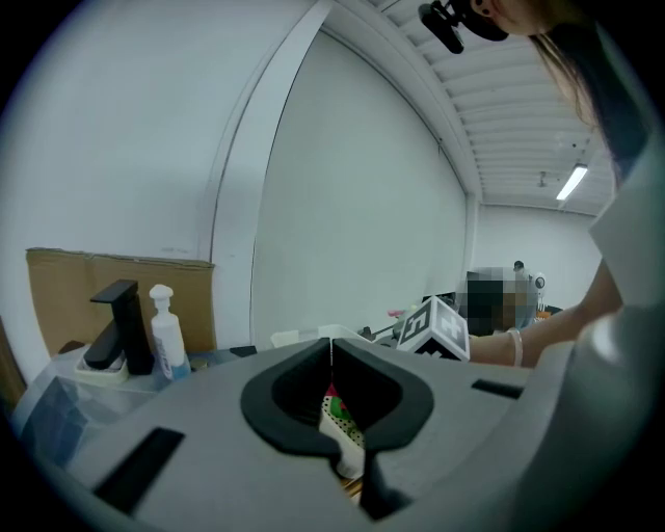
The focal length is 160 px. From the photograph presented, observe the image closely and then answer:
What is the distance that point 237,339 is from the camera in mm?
347

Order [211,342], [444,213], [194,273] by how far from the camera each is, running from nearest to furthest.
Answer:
[194,273]
[211,342]
[444,213]

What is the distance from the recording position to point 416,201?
3.918 feet

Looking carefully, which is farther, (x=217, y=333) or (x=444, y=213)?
(x=444, y=213)

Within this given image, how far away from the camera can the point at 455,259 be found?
229.2 centimetres

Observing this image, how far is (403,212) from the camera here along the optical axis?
1.089 metres

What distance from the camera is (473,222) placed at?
2.554 metres

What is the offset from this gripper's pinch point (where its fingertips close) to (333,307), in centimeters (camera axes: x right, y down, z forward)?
(-0.2, 17.7, 69.7)

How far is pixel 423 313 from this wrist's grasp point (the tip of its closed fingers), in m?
0.128

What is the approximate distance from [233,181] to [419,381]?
428 millimetres

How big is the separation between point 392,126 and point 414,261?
1120mm

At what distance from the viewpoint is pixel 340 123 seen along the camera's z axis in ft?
2.151

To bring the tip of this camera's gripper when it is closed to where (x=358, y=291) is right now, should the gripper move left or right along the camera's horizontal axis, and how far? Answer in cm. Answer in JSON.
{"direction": "right", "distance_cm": 15.3}

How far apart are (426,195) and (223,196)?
1.628m

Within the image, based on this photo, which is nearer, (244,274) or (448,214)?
(244,274)

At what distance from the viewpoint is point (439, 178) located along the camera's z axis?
1.514 m

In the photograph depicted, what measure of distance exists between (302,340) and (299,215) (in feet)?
1.537

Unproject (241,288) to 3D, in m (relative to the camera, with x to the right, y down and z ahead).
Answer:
(-0.217, 0.060, 0.344)

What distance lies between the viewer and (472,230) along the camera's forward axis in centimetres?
256.5

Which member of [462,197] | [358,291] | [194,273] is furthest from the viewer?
[462,197]

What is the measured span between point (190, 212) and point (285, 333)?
387 mm

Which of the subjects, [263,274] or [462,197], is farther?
[462,197]

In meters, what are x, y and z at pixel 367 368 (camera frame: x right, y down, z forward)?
(0.018, 0.054, 0.071)

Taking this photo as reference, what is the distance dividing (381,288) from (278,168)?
3.055 feet

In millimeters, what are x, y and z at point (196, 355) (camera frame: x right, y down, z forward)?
(-297, 204, 251)

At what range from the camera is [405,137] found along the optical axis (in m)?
1.024

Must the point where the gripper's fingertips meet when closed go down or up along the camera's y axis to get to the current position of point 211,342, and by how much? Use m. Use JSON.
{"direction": "down", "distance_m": 0.136}
